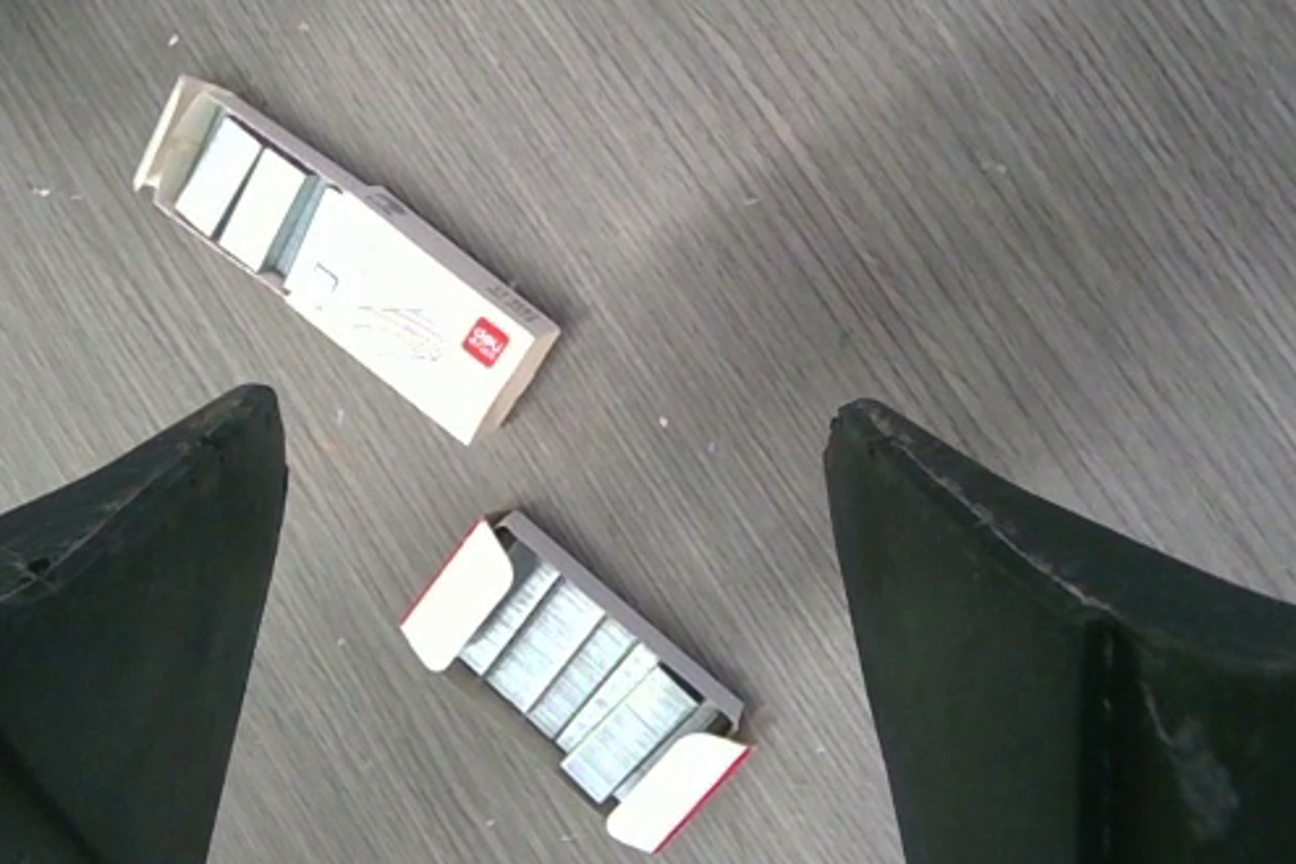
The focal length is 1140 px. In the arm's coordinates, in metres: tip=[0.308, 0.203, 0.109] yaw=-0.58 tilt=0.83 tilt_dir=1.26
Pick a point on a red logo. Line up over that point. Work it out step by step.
Red logo: at (485, 341)
Where the gripper would land: (689, 332)
Offset right in the picture ≈ -0.040 m
Offset up in the picture ≈ -0.001 m
Picture right, in the arm's axes = (cos(yaw), sin(yaw)) = (cos(-0.58), sin(-0.58)) = (0.836, -0.548)
Picture up, in the arm's axes = (-sin(yaw), cos(yaw)) = (0.548, 0.836)
Move = offset right × picture right + offset up × picture up = -0.040 × (0.836, -0.548) + (-0.001) × (0.548, 0.836) = (-0.034, 0.021) m
New position = tip + move = (0.308, 0.203) + (-0.034, 0.021) = (0.274, 0.224) m
Distance to move = √((-0.034)² + 0.021²) = 0.040 m
Lined up already (within 0.02 m)? 0.040 ≥ 0.02, so no
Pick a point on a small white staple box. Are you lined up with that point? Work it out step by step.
Small white staple box: at (383, 284)
Where the gripper would land: (689, 332)
Offset right in the picture ≈ -0.063 m
Offset up in the picture ≈ 0.010 m
Picture right, in the arm's axes = (cos(yaw), sin(yaw)) = (cos(-0.58), sin(-0.58)) = (0.836, -0.548)
Picture up, in the arm's axes = (-sin(yaw), cos(yaw)) = (0.548, 0.836)
Move = offset right × picture right + offset up × picture up = -0.063 × (0.836, -0.548) + 0.010 × (0.548, 0.836) = (-0.047, 0.043) m
New position = tip + move = (0.308, 0.203) + (-0.047, 0.043) = (0.261, 0.246) m
Distance to move = √((-0.047)² + 0.043²) = 0.064 m
Lined up (within 0.02 m)? 0.064 ≥ 0.02, so no
